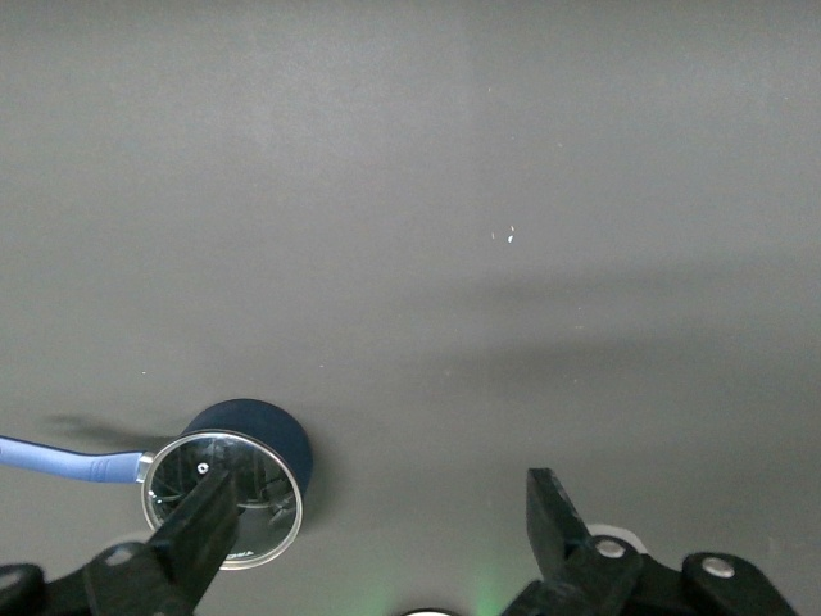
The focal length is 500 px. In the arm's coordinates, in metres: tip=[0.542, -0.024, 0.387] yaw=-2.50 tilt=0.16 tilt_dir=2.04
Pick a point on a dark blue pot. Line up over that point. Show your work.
Dark blue pot: at (263, 424)
Spot straight below the gripper: (414, 281)
Error right in the image ≈ -0.171 m
Error up in the image ≈ -0.152 m
Image right, in the arm's axes = (cos(yaw), sin(yaw)) = (cos(-2.50), sin(-2.50)) = (-0.801, -0.598)
Image up, in the arm's axes = (-sin(yaw), cos(yaw)) = (0.598, -0.801)
Move = error right · image right + error up · image up = -0.171 · (-0.801, -0.598) + (-0.152) · (0.598, -0.801) = (0.046, 0.224) m
New position = tip + move = (0.542, -0.024) + (0.046, 0.224) = (0.588, 0.200) m
Length of the move = √(0.046² + 0.224²) = 0.229 m
Lined up before the move (within 0.02 m)? 0.229 ≥ 0.02, so no
